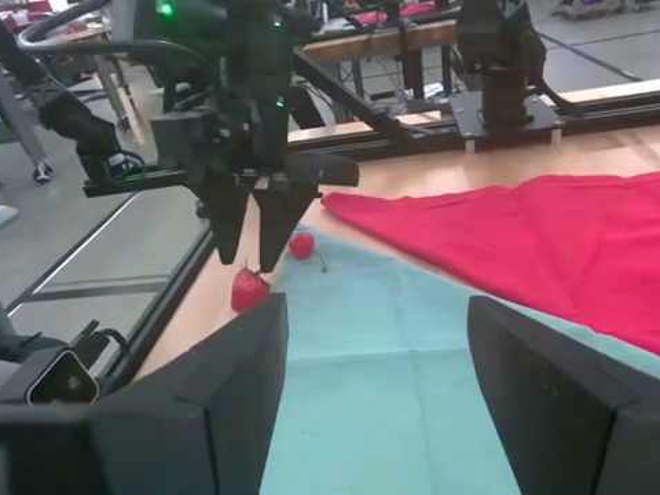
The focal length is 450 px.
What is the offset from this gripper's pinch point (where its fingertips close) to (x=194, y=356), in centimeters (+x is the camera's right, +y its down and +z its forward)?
(-3.5, 0.0, -3.6)

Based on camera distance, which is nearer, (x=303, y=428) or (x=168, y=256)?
(x=303, y=428)

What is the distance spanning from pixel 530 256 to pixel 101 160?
2.027 ft

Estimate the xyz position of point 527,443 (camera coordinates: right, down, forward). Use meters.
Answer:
(0.037, 0.036, 0.082)

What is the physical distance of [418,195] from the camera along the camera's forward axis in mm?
504

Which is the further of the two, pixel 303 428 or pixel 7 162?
pixel 7 162

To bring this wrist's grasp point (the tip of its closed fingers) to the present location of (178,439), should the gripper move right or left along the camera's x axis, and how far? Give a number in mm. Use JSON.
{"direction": "left", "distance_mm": 30}

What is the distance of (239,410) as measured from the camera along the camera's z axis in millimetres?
70

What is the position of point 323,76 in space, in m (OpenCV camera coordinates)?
(-0.008, -0.219, 0.569)

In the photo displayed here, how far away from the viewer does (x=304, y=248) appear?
42.6 cm

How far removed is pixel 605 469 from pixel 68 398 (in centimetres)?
31.2

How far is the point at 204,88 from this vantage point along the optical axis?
0.32 metres

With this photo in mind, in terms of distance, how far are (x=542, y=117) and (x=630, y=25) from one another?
511.0 centimetres

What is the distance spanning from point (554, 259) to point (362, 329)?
0.17 metres

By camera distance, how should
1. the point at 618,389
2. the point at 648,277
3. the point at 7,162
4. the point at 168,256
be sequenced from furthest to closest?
the point at 7,162 > the point at 168,256 > the point at 648,277 > the point at 618,389

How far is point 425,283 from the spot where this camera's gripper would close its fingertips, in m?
0.26

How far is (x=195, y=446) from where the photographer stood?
55 millimetres

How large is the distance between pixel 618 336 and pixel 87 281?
2.37 meters

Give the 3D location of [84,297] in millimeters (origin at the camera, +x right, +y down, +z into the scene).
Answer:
(-1140, 233, 2088)

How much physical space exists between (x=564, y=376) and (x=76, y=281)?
2524 mm

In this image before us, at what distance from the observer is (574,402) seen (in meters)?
0.07

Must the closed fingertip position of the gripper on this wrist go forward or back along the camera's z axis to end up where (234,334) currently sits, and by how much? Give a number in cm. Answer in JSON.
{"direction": "back", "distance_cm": 2.8}

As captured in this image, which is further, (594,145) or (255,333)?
(594,145)

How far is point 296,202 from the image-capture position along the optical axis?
13.81 inches

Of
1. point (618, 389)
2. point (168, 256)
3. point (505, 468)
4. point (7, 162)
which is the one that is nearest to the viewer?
point (618, 389)

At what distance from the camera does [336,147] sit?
0.63 meters

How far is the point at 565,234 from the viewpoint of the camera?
37.7 centimetres
